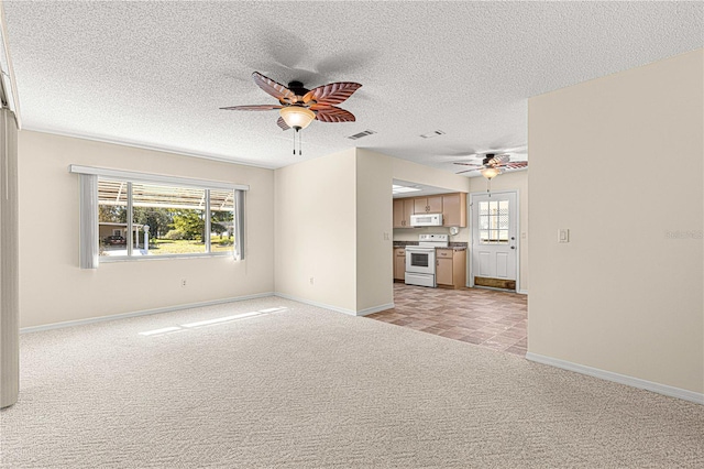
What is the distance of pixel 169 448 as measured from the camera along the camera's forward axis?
1.98 meters

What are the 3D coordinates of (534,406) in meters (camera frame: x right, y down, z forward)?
(1.27, 1.20, 2.43)

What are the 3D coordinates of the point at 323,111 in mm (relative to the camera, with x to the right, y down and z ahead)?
(-239, -1046, 2967)

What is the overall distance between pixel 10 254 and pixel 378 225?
13.7 ft

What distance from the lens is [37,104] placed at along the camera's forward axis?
338 centimetres

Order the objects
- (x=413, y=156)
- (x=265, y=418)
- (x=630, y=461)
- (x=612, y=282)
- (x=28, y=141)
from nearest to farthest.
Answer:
(x=630, y=461), (x=265, y=418), (x=612, y=282), (x=28, y=141), (x=413, y=156)

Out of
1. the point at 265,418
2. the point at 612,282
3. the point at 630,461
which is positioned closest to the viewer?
the point at 630,461

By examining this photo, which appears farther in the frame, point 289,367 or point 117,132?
point 117,132

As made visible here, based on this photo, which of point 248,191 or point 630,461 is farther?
point 248,191

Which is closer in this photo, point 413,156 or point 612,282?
point 612,282

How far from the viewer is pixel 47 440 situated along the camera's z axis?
207 cm

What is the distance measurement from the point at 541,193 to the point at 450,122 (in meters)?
1.32

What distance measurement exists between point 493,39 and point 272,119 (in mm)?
2381

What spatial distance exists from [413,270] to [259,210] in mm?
3905

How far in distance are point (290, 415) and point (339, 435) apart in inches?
16.1

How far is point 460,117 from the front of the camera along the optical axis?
12.4 ft

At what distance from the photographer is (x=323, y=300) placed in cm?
569

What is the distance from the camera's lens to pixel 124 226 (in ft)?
16.8

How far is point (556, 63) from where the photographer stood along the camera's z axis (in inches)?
103

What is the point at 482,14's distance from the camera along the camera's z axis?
202 centimetres

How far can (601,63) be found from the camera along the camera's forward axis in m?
2.62

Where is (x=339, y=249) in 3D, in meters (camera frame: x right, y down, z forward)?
(-0.20, 0.23, 5.39)

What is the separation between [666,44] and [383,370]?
10.5ft
